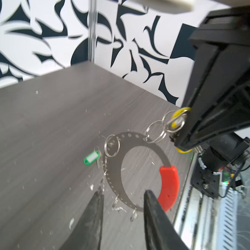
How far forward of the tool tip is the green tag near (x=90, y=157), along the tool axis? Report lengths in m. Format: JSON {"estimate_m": 0.240}
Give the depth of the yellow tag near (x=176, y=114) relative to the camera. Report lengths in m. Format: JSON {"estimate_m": 0.117}
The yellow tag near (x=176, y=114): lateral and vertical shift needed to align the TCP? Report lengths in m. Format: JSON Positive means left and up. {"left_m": -0.047, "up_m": 0.038}
